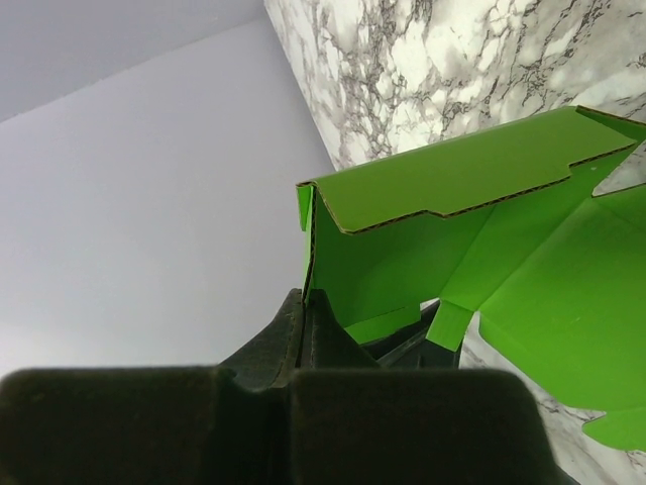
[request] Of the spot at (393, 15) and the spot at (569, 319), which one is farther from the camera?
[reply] The spot at (393, 15)
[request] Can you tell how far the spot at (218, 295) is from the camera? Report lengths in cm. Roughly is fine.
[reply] 75 centimetres
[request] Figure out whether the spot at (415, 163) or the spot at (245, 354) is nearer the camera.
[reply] The spot at (245, 354)
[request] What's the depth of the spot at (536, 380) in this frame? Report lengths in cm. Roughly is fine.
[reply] 22 centimetres
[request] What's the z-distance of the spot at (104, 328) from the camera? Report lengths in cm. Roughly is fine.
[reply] 73 centimetres
